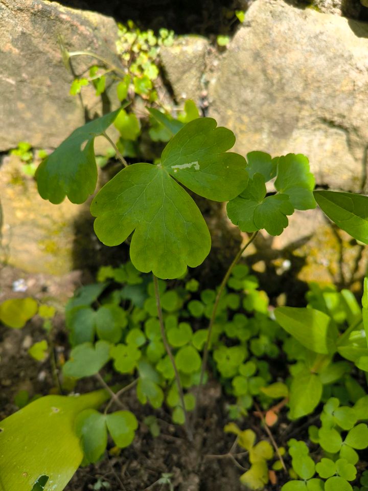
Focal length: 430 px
Looking through the camera, the large green leaf at [169, 201] is about 22.2cm away.
